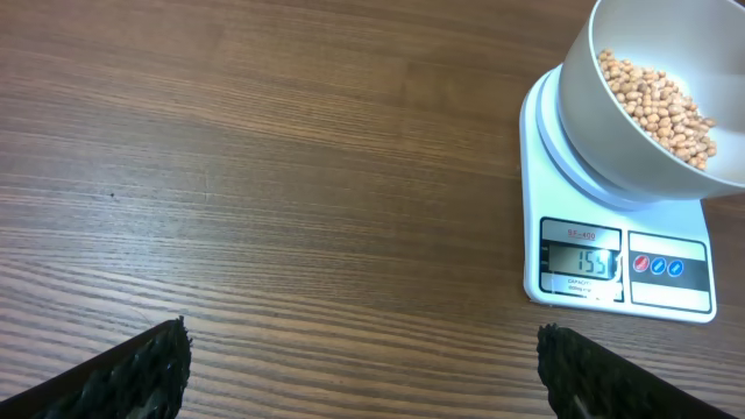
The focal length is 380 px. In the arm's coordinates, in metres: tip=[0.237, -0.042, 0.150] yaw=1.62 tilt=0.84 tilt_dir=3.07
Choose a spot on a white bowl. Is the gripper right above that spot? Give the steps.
White bowl: pixel (679, 35)
Spot straight below the gripper: (336, 354)
Gap right in the picture: about 0.258 m
Gap up in the picture: about 0.237 m
Picture right, in the arm's axes = (cos(yaw), sin(yaw)) = (cos(1.62), sin(1.62)) = (-0.049, 0.999)
Picture up, in the arm's axes = (-sin(yaw), cos(yaw)) = (-0.999, -0.049)
Move = gap right * picture right + gap up * picture up = 0.258 * (-0.049, 0.999) + 0.237 * (-0.999, -0.049) = (-0.249, 0.246) m
Goal = tip + move = (0.237, -0.042) + (-0.249, 0.246) = (-0.012, 0.204) m
Distance to move = sqrt((-0.249)^2 + 0.246^2) = 0.350 m
Lined up (within 0.02 m)? 0.350 >= 0.02, so no
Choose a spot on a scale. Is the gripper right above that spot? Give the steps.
Scale: pixel (619, 248)
Spot straight below the gripper: (336, 354)
Gap right in the picture: about 0.209 m
Gap up in the picture: about 0.075 m
Picture right, in the arm's axes = (cos(yaw), sin(yaw)) = (cos(1.62), sin(1.62)) = (-0.049, 0.999)
Picture up, in the arm's axes = (-sin(yaw), cos(yaw)) = (-0.999, -0.049)
Move = gap right * picture right + gap up * picture up = 0.209 * (-0.049, 0.999) + 0.075 * (-0.999, -0.049) = (-0.085, 0.205) m
Goal = tip + move = (0.237, -0.042) + (-0.085, 0.205) = (0.152, 0.163) m
Distance to move = sqrt((-0.085)^2 + 0.205^2) = 0.222 m
Lined up (within 0.02 m)? 0.222 >= 0.02, so no
